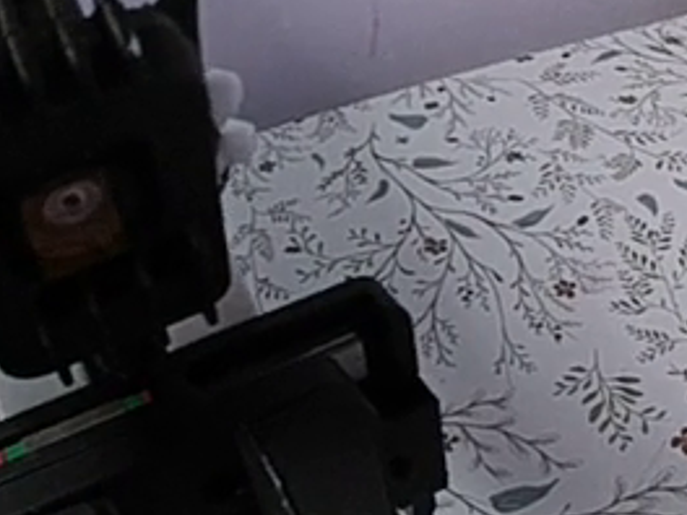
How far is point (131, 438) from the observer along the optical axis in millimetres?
141

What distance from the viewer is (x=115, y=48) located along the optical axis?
0.284 ft

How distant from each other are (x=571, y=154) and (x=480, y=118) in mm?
84

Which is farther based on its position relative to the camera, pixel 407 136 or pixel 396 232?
pixel 407 136

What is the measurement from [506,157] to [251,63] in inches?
9.45

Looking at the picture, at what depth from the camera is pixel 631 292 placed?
0.503 meters

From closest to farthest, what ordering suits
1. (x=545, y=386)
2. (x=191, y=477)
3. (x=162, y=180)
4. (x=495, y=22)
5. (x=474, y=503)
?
(x=162, y=180), (x=191, y=477), (x=474, y=503), (x=545, y=386), (x=495, y=22)

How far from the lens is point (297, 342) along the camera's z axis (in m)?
0.163

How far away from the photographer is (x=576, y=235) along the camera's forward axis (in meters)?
0.548

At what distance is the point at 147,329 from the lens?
0.385ft

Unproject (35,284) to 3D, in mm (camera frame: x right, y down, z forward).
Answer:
(-38, 3, 104)

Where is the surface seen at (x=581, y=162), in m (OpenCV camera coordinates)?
(0.166, -0.067, 0.604)

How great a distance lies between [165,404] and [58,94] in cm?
7.4

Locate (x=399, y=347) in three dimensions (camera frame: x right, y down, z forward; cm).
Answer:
(1.1, 1.7, 16.6)

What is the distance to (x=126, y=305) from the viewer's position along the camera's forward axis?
4.43 inches

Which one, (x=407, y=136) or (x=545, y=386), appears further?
(x=407, y=136)

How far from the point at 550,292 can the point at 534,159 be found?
0.134m

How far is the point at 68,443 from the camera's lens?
5.58 inches

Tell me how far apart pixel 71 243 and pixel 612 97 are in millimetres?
618

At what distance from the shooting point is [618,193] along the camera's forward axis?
0.571 m

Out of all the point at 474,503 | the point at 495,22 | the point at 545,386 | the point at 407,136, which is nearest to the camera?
the point at 474,503

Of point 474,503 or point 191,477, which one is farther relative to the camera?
point 474,503
